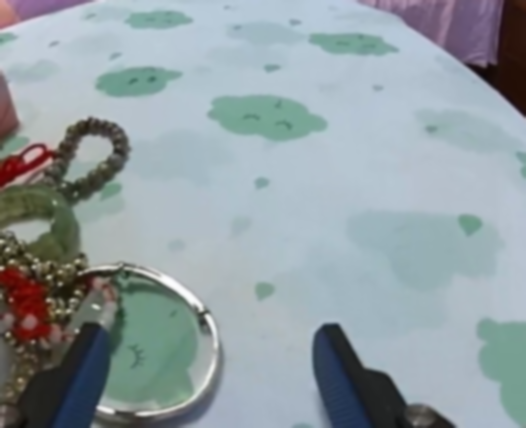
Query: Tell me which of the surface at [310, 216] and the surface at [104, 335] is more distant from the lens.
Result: The surface at [310, 216].
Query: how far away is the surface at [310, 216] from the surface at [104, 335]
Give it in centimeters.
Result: Approx. 10.9 centimeters.
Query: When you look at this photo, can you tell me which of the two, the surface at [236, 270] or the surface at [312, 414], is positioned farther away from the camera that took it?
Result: The surface at [236, 270].
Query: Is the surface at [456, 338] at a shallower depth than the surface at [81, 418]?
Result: No.
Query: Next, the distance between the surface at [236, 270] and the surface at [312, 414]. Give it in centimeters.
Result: Approx. 6.7 centimeters.
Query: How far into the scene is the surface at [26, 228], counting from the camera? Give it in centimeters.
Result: Approx. 19.1 centimeters.
